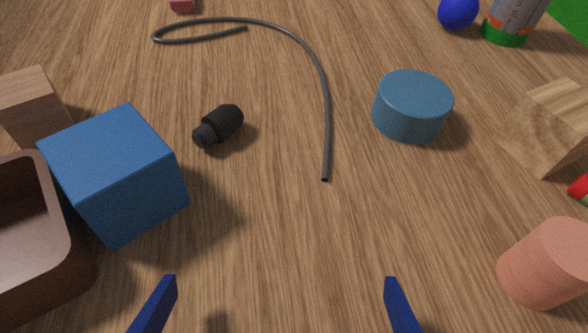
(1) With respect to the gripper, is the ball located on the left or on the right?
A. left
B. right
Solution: B.
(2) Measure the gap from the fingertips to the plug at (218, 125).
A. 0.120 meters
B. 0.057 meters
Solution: A.
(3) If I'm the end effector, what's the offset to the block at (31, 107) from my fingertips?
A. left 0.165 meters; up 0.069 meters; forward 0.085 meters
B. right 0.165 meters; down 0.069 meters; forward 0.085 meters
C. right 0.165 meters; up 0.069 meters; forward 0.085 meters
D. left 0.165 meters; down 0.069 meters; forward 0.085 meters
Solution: A.
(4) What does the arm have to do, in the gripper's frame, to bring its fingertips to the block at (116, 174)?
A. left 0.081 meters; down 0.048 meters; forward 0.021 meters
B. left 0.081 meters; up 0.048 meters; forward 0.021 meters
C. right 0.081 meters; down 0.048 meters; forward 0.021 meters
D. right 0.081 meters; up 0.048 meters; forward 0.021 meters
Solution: B.
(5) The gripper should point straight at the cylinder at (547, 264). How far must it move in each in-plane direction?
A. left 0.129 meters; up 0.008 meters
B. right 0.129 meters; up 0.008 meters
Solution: B.
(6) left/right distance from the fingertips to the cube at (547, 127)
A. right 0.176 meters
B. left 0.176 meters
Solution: A.
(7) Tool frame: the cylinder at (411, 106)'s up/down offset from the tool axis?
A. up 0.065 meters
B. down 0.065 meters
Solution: A.
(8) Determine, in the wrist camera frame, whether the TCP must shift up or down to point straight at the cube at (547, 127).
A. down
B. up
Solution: B.
